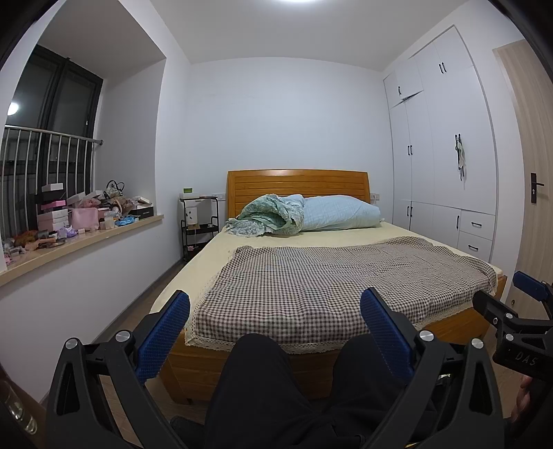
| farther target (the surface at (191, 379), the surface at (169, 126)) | The surface at (169, 126). |
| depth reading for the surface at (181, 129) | 2.1 meters. |
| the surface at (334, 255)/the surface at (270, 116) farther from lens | The surface at (270, 116). |
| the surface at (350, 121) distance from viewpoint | 2.4 meters. |
